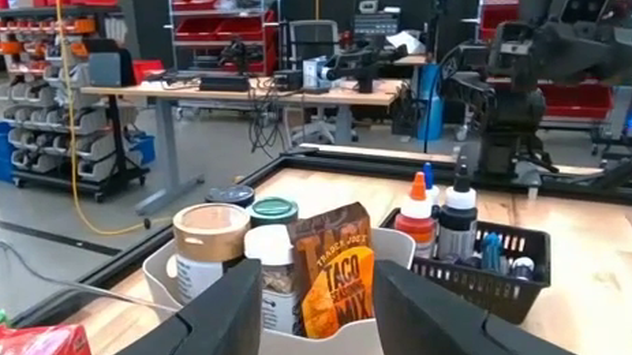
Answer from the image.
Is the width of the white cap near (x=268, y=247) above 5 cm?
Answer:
no
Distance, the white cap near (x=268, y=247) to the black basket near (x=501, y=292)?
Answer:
about 21.2 cm
